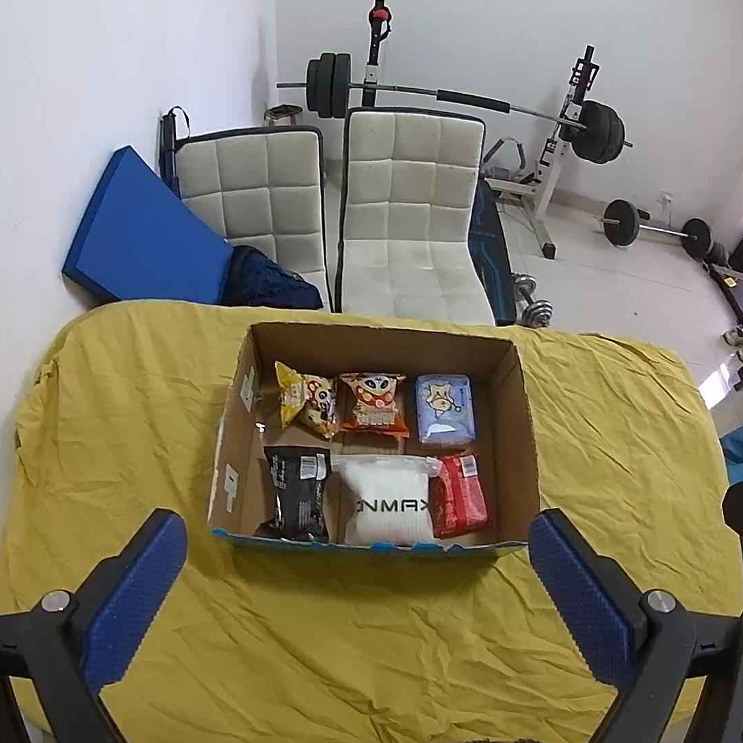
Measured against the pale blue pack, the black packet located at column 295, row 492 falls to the left in the image.
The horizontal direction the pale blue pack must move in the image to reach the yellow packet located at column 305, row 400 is left.
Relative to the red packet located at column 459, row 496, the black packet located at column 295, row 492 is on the left in the image.
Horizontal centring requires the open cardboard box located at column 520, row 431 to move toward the left.
